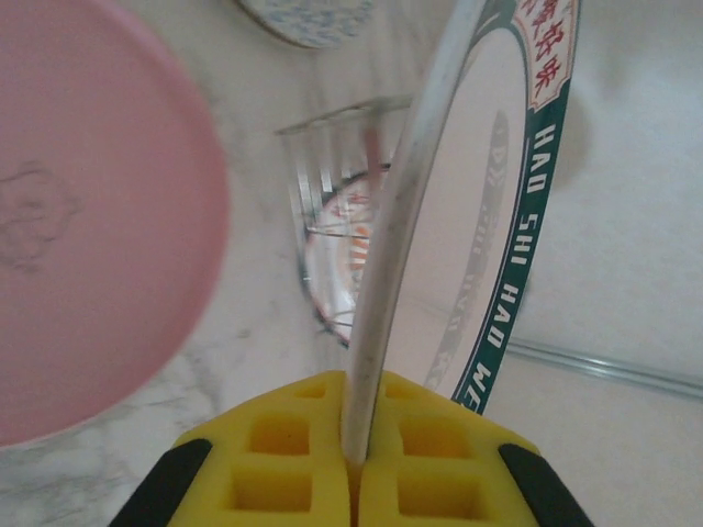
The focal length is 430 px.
- How far does the camera sit from the point at <383, 138>?
- roughly 47.5 cm
- I'm trying to figure out if the point at <448, 378> or the point at <638, 360> is closer to the camera. Which?
- the point at <448, 378>
- The point at <448, 378> is how far from the point at <638, 360>?
- roughly 84.8 cm
- Which is closer to the camera if you compare the point at <253, 246> and the point at <540, 430>?
- the point at <253, 246>
